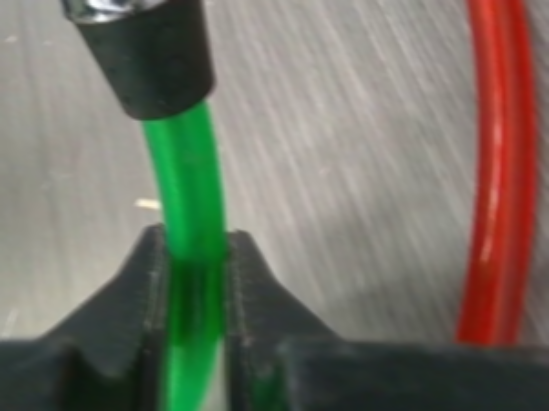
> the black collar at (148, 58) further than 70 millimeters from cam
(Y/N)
Y
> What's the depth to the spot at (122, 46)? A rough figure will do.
87 millimeters
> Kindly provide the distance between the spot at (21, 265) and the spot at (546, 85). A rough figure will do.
223 millimeters
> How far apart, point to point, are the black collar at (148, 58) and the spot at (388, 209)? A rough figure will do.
102 millimeters
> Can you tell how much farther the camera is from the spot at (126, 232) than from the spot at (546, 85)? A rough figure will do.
76 millimeters
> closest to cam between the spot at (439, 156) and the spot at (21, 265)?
The spot at (439, 156)
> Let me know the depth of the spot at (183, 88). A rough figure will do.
95 millimeters
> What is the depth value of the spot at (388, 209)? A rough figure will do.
173 millimeters
